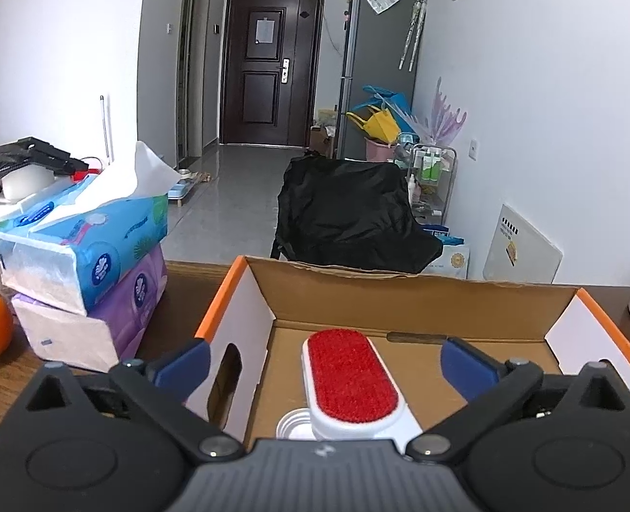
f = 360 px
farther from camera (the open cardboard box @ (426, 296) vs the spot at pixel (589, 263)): The spot at pixel (589, 263)
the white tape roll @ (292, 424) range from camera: 22 centimeters
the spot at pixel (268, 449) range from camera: 6 centimeters
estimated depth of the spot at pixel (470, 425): 6 centimeters
